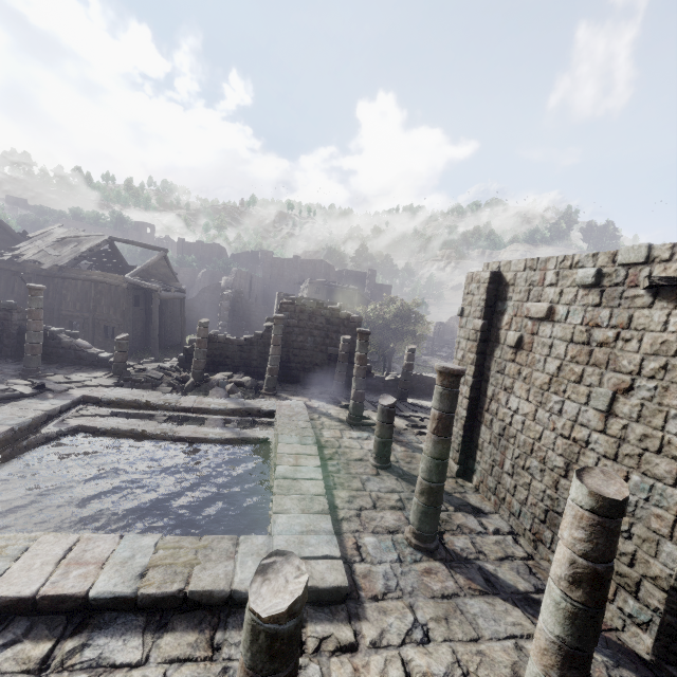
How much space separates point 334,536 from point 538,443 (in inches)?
208

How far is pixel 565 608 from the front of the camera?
12.4 ft

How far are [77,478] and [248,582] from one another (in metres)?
5.80

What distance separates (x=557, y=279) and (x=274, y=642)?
8827 millimetres

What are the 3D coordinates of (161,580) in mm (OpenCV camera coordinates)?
(-2689, 3668, 5137)

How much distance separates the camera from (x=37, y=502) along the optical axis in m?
7.26

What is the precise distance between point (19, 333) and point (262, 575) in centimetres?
2041

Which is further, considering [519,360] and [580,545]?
[519,360]

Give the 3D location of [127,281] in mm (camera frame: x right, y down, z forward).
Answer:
(-15089, -4046, 24203)

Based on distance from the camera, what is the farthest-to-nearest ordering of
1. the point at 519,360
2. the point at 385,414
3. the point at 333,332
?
the point at 333,332
the point at 385,414
the point at 519,360

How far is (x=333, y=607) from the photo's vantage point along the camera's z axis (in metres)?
5.49

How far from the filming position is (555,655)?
12.5ft

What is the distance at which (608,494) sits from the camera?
11.9ft

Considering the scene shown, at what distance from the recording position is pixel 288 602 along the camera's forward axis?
3.03m

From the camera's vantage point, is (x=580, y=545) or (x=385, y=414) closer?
(x=580, y=545)

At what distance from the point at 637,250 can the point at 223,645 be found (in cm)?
952

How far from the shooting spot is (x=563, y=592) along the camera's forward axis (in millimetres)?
3838

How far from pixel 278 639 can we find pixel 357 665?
2.57 m

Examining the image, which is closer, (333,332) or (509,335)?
(509,335)

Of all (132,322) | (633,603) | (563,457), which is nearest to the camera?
(633,603)

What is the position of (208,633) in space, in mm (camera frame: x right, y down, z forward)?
(-1838, 4178, 4801)

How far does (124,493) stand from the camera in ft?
26.3

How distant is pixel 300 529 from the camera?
6781mm
